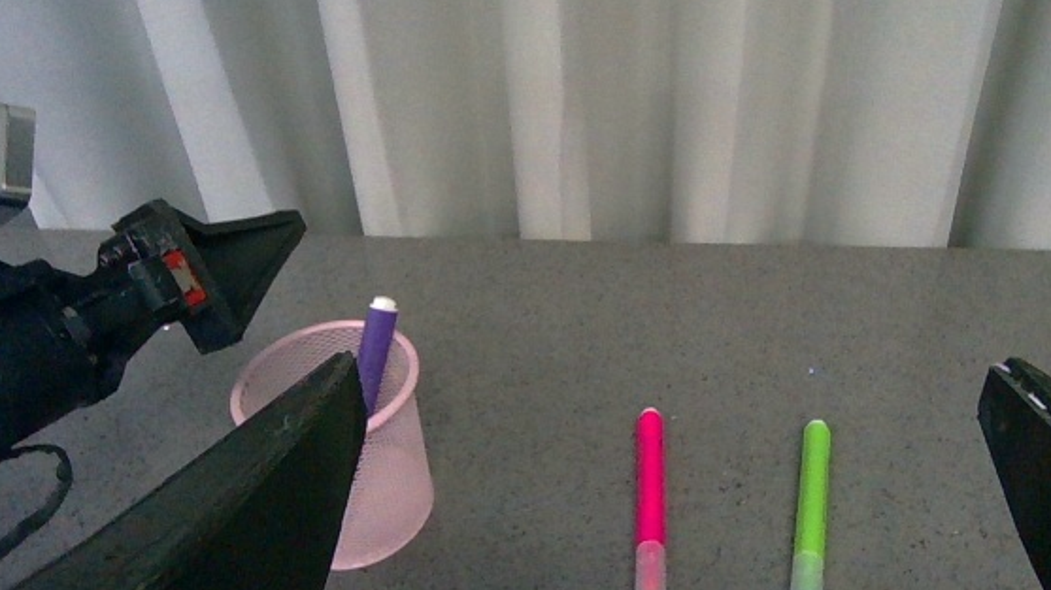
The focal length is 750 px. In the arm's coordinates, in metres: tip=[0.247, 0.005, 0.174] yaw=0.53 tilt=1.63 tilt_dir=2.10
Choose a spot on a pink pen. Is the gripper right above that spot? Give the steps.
Pink pen: pixel (650, 428)
Spot straight below the gripper: below the image
Offset right in the image: about 0.014 m
Offset up in the image: about 0.265 m
Image right, in the arm's axes = (cos(yaw), sin(yaw)) = (cos(0.53), sin(0.53)) = (0.863, 0.506)
Image up, in the arm's axes = (-sin(yaw), cos(yaw)) = (-0.506, 0.863)
Move = offset right * image right + offset up * image up = 0.014 * (0.863, 0.506) + 0.265 * (-0.506, 0.863) = (-0.122, 0.236) m
New position = tip + move = (0.247, 0.005) + (-0.122, 0.236) = (0.125, 0.241) m
Distance to move = sqrt((-0.122)^2 + 0.236^2) = 0.266 m
Lined up (within 0.02 m)? 0.266 >= 0.02, so no
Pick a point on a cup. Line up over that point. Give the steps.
Cup: pixel (391, 502)
Spot straight below the gripper: below the image
Offset right in the image: about -0.118 m
Offset up in the image: about 0.186 m
Image right, in the arm's axes = (cos(yaw), sin(yaw)) = (cos(0.53), sin(0.53)) = (0.863, 0.506)
Image up, in the arm's axes = (-sin(yaw), cos(yaw)) = (-0.506, 0.863)
Move = offset right * image right + offset up * image up = -0.118 * (0.863, 0.506) + 0.186 * (-0.506, 0.863) = (-0.196, 0.101) m
New position = tip + move = (0.247, 0.005) + (-0.196, 0.101) = (0.051, 0.106) m
Distance to move = sqrt((-0.196)^2 + 0.101^2) = 0.220 m
Lined up already (within 0.02 m)? 0.220 >= 0.02, so no
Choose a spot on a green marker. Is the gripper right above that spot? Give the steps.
Green marker: pixel (814, 474)
Spot straight below the gripper: below the image
Offset right in the image: about 0.105 m
Offset up in the image: about 0.228 m
Image right, in the arm's axes = (cos(yaw), sin(yaw)) = (cos(0.53), sin(0.53)) = (0.863, 0.506)
Image up, in the arm's axes = (-sin(yaw), cos(yaw)) = (-0.506, 0.863)
Move = offset right * image right + offset up * image up = 0.105 * (0.863, 0.506) + 0.228 * (-0.506, 0.863) = (-0.025, 0.250) m
New position = tip + move = (0.247, 0.005) + (-0.025, 0.250) = (0.222, 0.255) m
Distance to move = sqrt((-0.025)^2 + 0.250^2) = 0.251 m
Lined up (within 0.02 m)? 0.251 >= 0.02, so no
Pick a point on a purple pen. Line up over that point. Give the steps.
Purple pen: pixel (382, 313)
Spot straight below the gripper: below the image
Offset right in the image: about -0.100 m
Offset up in the image: about 0.175 m
Image right, in the arm's axes = (cos(yaw), sin(yaw)) = (cos(0.53), sin(0.53)) = (0.863, 0.506)
Image up, in the arm's axes = (-sin(yaw), cos(yaw)) = (-0.506, 0.863)
Move = offset right * image right + offset up * image up = -0.100 * (0.863, 0.506) + 0.175 * (-0.506, 0.863) = (-0.175, 0.100) m
New position = tip + move = (0.247, 0.005) + (-0.175, 0.100) = (0.072, 0.105) m
Distance to move = sqrt((-0.175)^2 + 0.100^2) = 0.202 m
Lined up already (within 0.02 m)? 0.202 >= 0.02, so no
